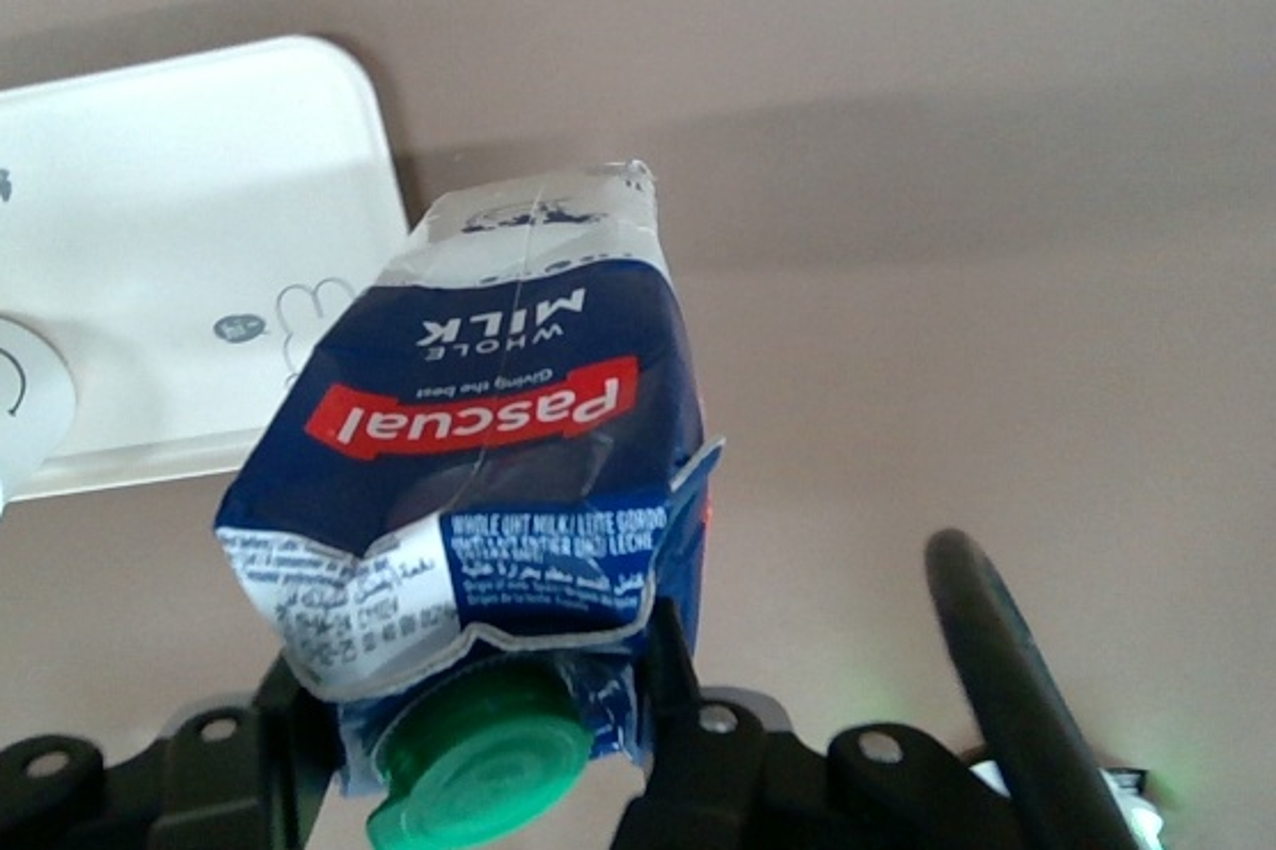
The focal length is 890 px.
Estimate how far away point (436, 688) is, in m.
0.130
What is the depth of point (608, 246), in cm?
20.4
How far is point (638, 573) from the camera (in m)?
0.125
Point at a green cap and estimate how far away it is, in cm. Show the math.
Location: (489, 748)
Endpoints: (383, 805), (574, 710)
Span in the image = √((574 − 383)² + (805 − 710)²) = 213 px
True span ≈ 3.1 cm
Distance = focal length × true span ÷ span in the image = 890 × 3.1 ÷ 213 = 13.0 cm
